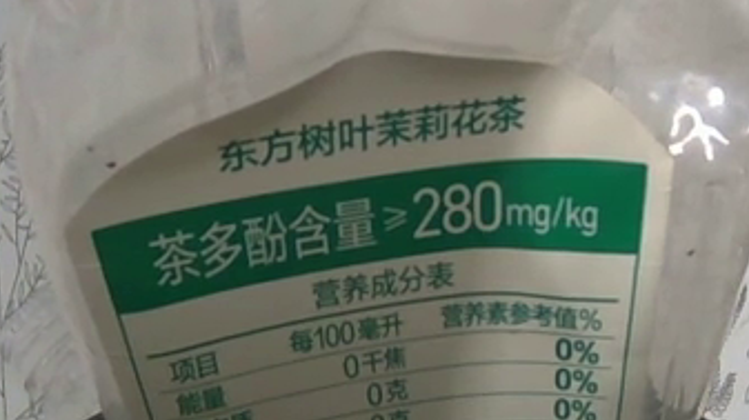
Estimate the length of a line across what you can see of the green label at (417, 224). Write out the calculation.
True size ≈ 4.1 cm
Edge pixels: (101, 262), (644, 198)
Size in the image = √((644 - 101)² + (262 - 198)²) = 547 px
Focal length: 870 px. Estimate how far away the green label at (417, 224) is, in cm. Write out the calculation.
Depth = focal length × true size / size in the image = 870 × 4.1 / 547 = 6.5 cm
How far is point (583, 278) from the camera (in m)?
0.069
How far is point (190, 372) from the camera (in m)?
0.070
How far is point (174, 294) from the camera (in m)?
0.067
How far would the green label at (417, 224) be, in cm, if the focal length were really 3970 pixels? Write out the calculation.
Depth = focal length × true size / size in the image = 3970 × 4.1 / 547 = 29.8 cm
